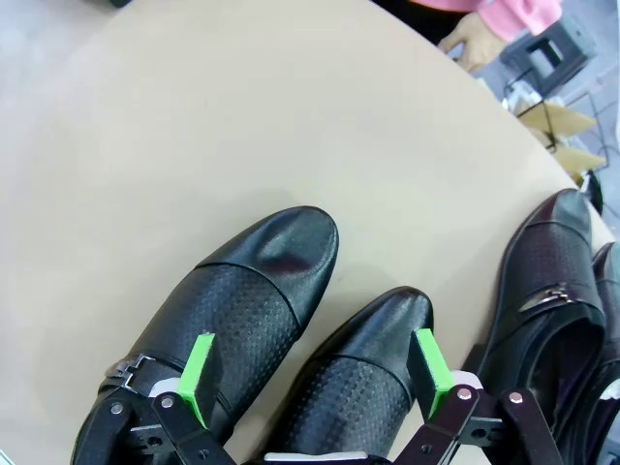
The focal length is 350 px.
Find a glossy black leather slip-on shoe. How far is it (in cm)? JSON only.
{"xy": [253, 294], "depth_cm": 20.7}
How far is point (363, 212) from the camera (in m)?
0.276
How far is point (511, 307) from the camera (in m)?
0.235
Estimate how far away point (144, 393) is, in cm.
14.6
